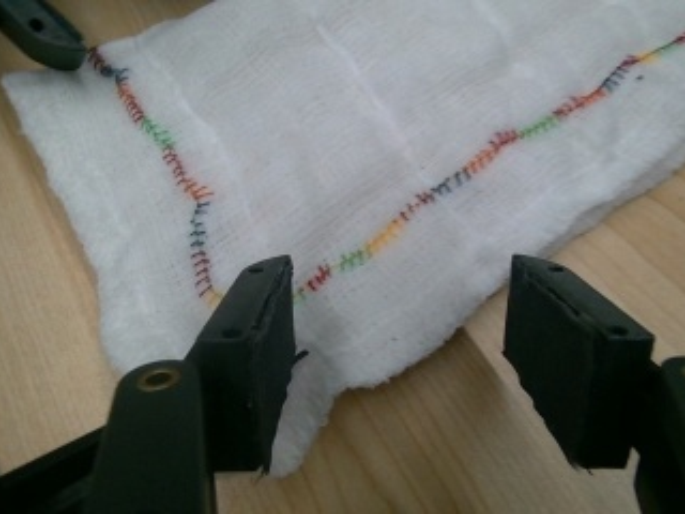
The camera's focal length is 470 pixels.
the surface at (369, 78) depth - 142 millimetres.
the surface at (305, 313) camera distance - 104 millimetres.
depth to the surface at (384, 493) - 101 millimetres.
distance from camera to the surface at (114, 114) - 133 millimetres.
distance camera to the surface at (525, 478) - 102 millimetres.
